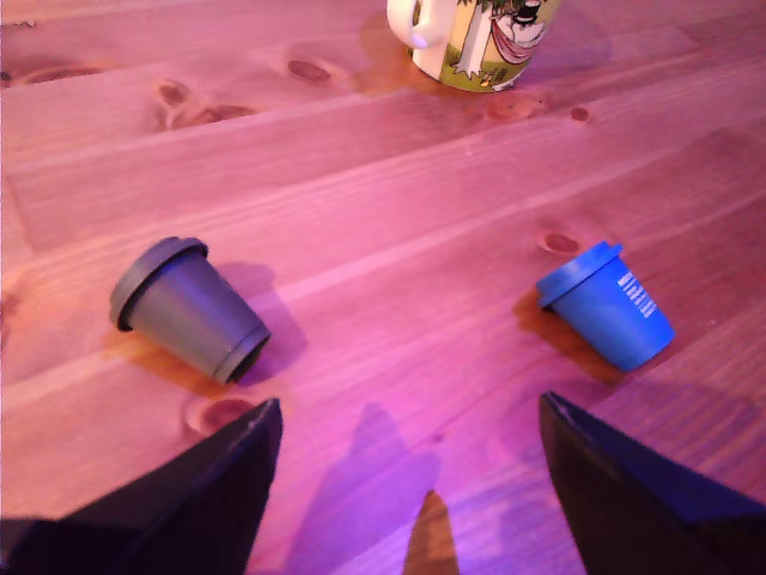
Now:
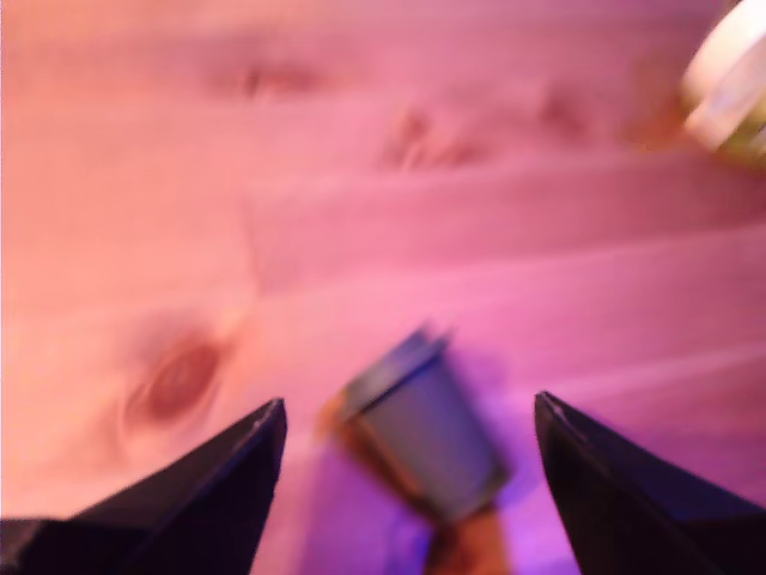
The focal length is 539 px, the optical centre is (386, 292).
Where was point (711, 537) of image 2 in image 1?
on the gripper
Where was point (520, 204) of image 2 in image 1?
[274, 145]
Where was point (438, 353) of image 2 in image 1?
[182, 254]
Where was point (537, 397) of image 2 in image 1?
on the gripper
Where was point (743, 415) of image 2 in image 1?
[462, 272]
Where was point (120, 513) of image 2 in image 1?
on the gripper
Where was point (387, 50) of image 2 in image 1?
[140, 32]
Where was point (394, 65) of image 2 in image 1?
[148, 44]
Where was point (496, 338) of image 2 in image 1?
[260, 251]
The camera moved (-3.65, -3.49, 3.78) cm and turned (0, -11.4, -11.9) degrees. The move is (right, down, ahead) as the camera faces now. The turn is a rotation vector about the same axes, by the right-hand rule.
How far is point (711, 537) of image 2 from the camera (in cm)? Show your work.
In image 1: it moves with the camera, so can't triangulate
Depth by eye ≈ 6.5 cm
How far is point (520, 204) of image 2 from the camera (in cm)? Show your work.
In image 1: (274, 145)
Lens distortion: small
Corrected for the turn = (274, 145) rotated by (0, 11.4, 11.9) degrees = (414, 139)
Parallax in x = 414 - 520 = -106 px
Pixels from centre = 414 - 386 = 28 px
Depth = (focal length · move right - pixels from centre · move ahead) / parallax = (539 · (-3.65) - 28 · 3.78) / (-106) = (-1967.35 - 105.84) / (-106) = -2073.19 / (-106) = 19.6 cm
